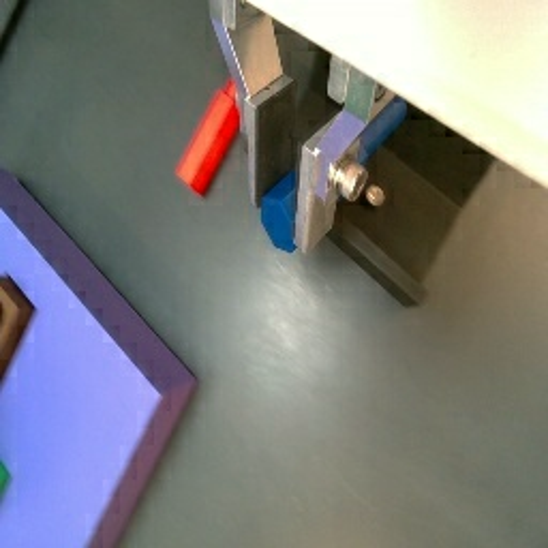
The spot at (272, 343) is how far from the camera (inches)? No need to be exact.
9
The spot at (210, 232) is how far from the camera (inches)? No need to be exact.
10
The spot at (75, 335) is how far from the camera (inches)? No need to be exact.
8
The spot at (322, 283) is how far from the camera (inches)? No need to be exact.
9
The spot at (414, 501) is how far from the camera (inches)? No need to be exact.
8
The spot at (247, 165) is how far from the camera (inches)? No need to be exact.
10
